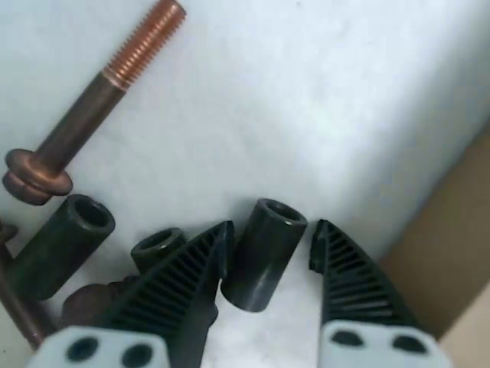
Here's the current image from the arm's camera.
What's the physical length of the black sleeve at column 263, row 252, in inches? 1.5
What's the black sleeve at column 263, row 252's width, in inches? 0.7
